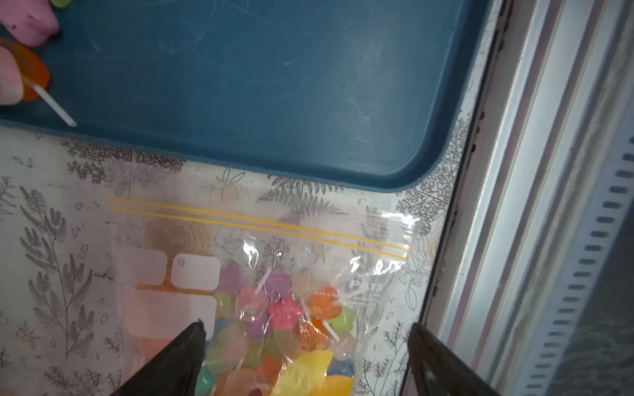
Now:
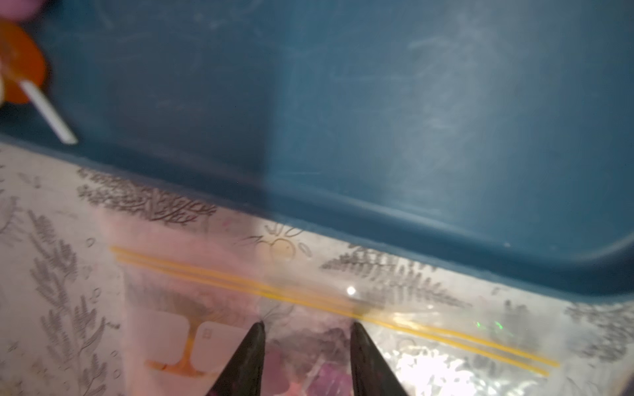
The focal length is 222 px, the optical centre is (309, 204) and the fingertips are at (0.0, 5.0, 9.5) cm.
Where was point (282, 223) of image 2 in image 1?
[227, 173]
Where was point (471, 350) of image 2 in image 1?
[354, 246]
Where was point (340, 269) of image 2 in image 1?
[269, 201]
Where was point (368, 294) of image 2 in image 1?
[288, 216]
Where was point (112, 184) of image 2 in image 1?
[97, 159]
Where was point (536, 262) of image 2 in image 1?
[374, 180]
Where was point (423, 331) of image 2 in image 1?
[324, 237]
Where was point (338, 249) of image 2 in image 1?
[266, 187]
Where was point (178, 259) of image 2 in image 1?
[155, 209]
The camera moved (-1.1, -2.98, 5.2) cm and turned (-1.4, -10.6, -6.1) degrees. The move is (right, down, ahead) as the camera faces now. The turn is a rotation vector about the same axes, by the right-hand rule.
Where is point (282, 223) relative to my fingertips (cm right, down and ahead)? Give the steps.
In image 1: (227, 173)
Lens distortion: small
Corrected for the turn = (227, 173) rotated by (1.4, 10.6, 6.1) degrees = (275, 163)
Disparity in y = 163 − 223 = -60 px
Pixels from centre = 163 − 204 = -41 px
Depth = (focal length × move down − pixels from centre × move ahead) ÷ disparity = (222 × (-2.98) − (-41) × 5.2) ÷ (-60) = (-661.56 − (-213.2)) ÷ (-60) = -448.36 ÷ (-60) = 7.5 cm
Right of the camera = (x − centre x) × depth ÷ focal length = (282 − 309) × 7.5 ÷ 222 = -0.9 cm
Down from the camera = (y − centre y) × depth ÷ focal length = (223 − 204) × 7.5 ÷ 222 = 0.6 cm
Offset = (right, down, depth) − fingertips = (-0.9, 0.6, 7.5) − (0.0, 5.0, 9.5) = (-0.9, -4.4, -2.0) cm
If I closed now, would that point be between the fingertips? no
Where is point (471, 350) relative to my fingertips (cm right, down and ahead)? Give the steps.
In image 1: (354, 246)
Lens distortion: small
Corrected for the turn = (354, 246) rotated by (1.4, 10.6, 6.1) degrees = (394, 250)
Disparity in y = 250 − 350 = -100 px
Pixels from centre = 250 − 204 = 46 px
Depth = (focal length × move down − pixels from centre × move ahead) ÷ disparity = (222 × (-2.98) − 46 × 5.2) ÷ (-100) = (-661.56 − 239.2) ÷ (-100) = -900.76 ÷ (-100) = 9.0 cm
Right of the camera ≈ 6.6 cm
Down from the camera ≈ 5.6 cm
Offset = (right, down, depth) − fingertips = (6.6, 5.6, 9.0) − (0.0, 5.0, 9.5) = (6.6, 0.6, -0.5) cm
If I closed now, would that point be between the fingertips? no
